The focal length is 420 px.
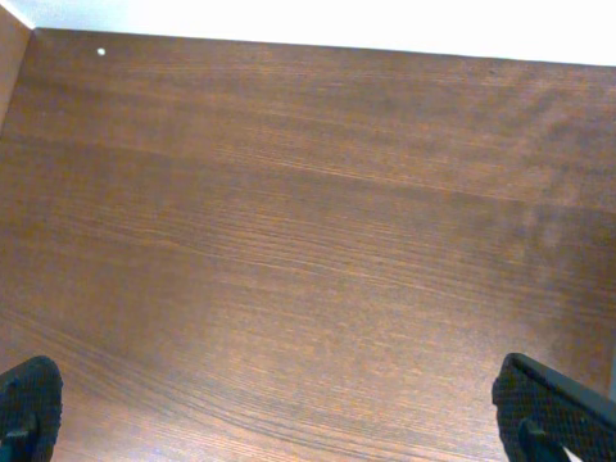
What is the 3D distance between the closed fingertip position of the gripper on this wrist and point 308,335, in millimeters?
327

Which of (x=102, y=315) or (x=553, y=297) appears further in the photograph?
(x=102, y=315)

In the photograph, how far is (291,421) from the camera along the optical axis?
40.1 cm

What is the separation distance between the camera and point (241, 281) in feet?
1.42

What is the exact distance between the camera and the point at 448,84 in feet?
1.46

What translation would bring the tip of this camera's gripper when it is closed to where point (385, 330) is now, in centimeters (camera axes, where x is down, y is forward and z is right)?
(6.2, 31.1, 7.9)

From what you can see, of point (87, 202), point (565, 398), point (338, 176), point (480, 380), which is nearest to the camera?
point (565, 398)

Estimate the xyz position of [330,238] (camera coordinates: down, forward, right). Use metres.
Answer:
(0.007, 0.430, 0.023)

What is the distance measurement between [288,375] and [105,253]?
24.4 centimetres

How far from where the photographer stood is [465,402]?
0.39 m

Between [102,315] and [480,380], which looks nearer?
[480,380]

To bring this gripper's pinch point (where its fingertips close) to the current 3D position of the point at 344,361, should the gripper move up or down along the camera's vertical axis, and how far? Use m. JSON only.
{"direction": "down", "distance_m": 0.093}

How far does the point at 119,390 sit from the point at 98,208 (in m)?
0.20

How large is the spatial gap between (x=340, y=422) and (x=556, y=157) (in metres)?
0.33

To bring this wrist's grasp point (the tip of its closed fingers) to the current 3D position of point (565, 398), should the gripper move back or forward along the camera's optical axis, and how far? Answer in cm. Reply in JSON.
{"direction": "back", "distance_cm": 1.8}

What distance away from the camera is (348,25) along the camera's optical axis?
429mm

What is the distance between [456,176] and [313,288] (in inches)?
7.18

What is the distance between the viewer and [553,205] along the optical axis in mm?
407

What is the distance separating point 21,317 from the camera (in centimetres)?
46.0

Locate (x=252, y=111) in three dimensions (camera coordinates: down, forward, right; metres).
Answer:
(-0.135, 0.468, -0.063)

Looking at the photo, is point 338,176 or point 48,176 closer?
point 338,176

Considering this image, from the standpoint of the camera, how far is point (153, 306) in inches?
17.37

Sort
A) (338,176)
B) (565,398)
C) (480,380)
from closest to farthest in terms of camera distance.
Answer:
(565,398), (480,380), (338,176)

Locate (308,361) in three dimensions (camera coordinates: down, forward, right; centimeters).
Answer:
(12.8, 41.0, 0.0)

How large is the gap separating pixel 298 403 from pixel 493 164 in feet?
1.00

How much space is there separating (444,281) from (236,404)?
0.780 feet

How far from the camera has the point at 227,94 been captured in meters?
0.48
